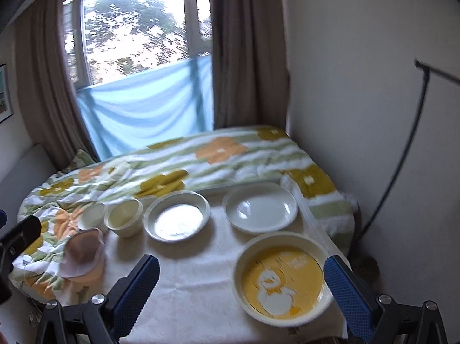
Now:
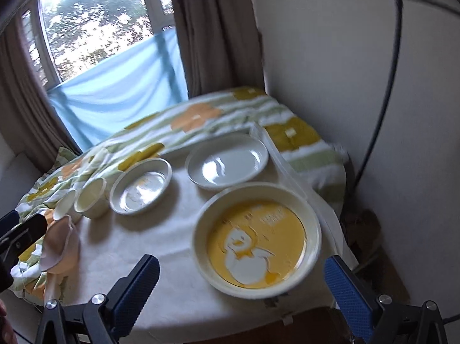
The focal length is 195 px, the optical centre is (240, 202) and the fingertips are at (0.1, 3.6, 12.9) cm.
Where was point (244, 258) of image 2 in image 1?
[274, 294]
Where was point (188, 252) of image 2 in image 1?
[223, 285]
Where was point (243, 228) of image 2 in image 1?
[274, 269]
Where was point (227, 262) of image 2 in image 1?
[259, 296]
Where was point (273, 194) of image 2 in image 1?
[300, 243]
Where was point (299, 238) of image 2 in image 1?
[319, 281]
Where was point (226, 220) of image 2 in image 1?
[259, 261]
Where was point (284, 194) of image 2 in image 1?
[309, 244]
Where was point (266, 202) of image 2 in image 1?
[293, 249]
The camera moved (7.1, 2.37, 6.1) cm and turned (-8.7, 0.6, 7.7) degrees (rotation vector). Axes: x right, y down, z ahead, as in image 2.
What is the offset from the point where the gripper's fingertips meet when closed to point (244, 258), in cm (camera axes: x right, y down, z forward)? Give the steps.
Same point in image 1: (274, 294)
Lens distortion: too large to triangulate
Depth ≈ 28.3 cm
Right of the camera ≈ 0.6 cm
Down from the camera ≈ 8.4 cm
From the fingertips = (right, down, depth) − fingertips = (0.6, 8.4, 28.3) − (0.1, 3.6, 12.9) = (0.5, 4.8, 15.4) cm
Between the fingers? no
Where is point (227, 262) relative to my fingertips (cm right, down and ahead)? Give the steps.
Same point in image 1: (259, 296)
Lens distortion: too large to triangulate
Depth ≈ 28.2 cm
Right of the camera ≈ -2.0 cm
Down from the camera ≈ 9.1 cm
From the fingertips = (right, down, depth) − fingertips = (-2.0, 9.1, 28.2) − (0.1, 3.6, 12.9) = (-2.1, 5.5, 15.3) cm
Between the fingers? no
